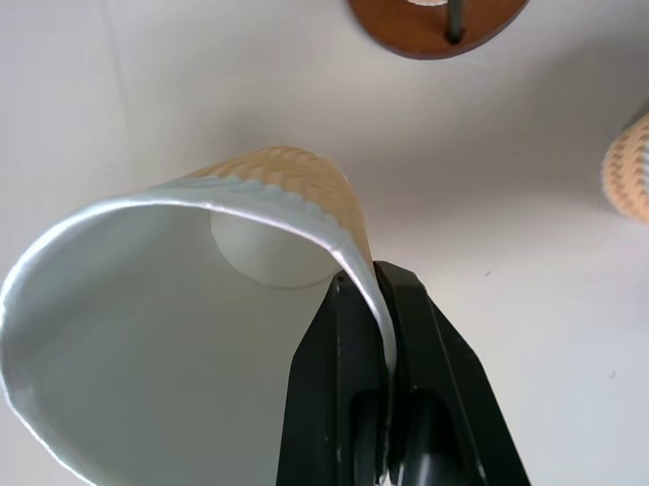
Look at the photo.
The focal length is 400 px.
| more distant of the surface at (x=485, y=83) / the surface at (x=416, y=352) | the surface at (x=485, y=83) |
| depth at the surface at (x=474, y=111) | 21.8 cm |
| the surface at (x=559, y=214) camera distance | 21.2 cm |
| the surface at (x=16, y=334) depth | 7.1 cm |
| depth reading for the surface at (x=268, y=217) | 6.3 cm |
